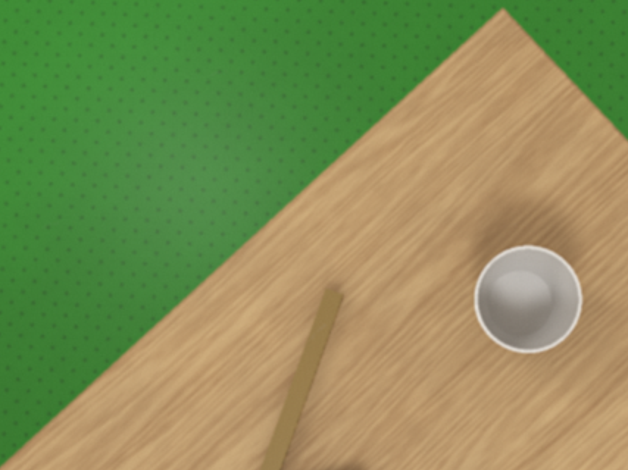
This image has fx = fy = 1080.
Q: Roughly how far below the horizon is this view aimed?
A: 82°
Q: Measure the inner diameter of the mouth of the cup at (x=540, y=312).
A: 6.4 cm
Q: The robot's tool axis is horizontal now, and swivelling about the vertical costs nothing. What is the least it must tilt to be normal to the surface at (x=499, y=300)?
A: 90°
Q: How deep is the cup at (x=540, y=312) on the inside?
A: 5.8 cm
